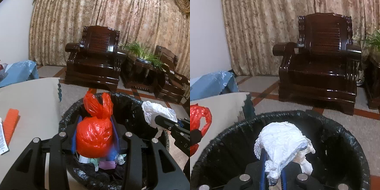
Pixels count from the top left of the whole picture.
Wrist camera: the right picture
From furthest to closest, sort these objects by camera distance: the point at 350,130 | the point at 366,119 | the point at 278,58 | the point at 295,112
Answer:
1. the point at 278,58
2. the point at 366,119
3. the point at 350,130
4. the point at 295,112

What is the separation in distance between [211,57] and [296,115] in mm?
2386

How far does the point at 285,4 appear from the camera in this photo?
1.692m

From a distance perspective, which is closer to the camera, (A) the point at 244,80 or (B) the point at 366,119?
(B) the point at 366,119

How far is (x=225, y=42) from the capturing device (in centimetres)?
238.0

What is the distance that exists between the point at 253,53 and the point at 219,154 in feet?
7.569

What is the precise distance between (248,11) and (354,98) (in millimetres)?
2153

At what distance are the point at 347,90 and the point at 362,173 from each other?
3.383ft

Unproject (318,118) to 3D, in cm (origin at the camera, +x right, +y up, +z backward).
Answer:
(7.8, -5.3, -30.1)

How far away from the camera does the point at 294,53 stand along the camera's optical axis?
1398mm

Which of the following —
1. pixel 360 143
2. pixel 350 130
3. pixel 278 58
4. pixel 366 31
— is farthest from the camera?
pixel 278 58

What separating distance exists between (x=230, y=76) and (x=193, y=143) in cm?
104.9

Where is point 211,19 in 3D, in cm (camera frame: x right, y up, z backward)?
(-132.2, 153.8, -195.6)

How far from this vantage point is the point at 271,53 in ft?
7.300

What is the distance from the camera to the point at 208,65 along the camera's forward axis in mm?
2090

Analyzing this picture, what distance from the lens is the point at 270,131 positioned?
0.437ft

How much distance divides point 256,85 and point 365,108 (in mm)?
1557

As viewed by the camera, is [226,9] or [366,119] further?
[226,9]

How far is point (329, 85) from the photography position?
1.162 meters

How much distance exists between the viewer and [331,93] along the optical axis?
1166 mm

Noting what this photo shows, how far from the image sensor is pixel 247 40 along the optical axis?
223.6 centimetres

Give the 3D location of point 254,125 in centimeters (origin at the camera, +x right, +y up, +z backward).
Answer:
(-7.9, -7.7, -32.5)
